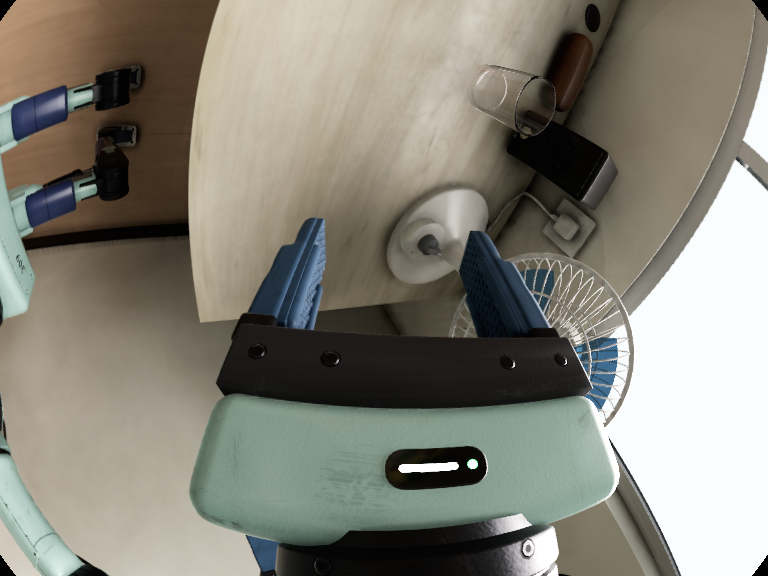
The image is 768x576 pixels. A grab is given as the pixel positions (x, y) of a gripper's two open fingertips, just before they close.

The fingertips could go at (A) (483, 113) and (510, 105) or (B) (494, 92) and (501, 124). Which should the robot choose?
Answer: A

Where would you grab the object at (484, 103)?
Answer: [[493, 123], [521, 63]]

